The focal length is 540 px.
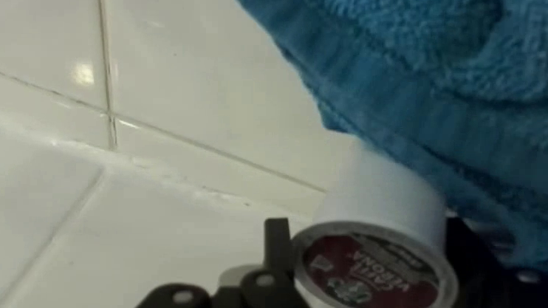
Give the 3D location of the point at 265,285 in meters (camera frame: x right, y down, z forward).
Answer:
(-0.002, 0.030, 0.121)

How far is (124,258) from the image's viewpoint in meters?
0.222

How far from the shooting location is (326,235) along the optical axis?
0.144 m

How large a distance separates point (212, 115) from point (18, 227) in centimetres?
9.4

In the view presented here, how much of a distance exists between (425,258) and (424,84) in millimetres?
46

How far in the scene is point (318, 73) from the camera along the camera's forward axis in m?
0.154

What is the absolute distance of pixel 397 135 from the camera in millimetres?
156

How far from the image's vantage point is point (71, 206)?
23.6 centimetres

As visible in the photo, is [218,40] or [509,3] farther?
[218,40]

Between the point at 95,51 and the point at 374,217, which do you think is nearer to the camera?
the point at 374,217

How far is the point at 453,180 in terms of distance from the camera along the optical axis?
0.518 ft

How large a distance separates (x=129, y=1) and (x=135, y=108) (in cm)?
5.1

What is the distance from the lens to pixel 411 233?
0.135 m

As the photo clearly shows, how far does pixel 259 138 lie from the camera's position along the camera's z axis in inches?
8.76

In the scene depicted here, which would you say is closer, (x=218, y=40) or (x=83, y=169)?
(x=218, y=40)

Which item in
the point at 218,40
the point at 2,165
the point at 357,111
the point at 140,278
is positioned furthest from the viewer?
the point at 2,165

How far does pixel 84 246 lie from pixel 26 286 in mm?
27

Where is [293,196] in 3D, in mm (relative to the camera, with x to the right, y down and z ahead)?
(9, 19, 239)

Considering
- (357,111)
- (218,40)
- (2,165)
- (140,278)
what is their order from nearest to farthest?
(357,111) → (218,40) → (140,278) → (2,165)

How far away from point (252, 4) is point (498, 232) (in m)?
0.104

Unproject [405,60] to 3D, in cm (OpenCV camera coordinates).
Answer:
(3.5, -2.4, 14.5)

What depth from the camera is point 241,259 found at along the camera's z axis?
9.07 inches

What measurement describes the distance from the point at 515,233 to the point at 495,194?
18 millimetres
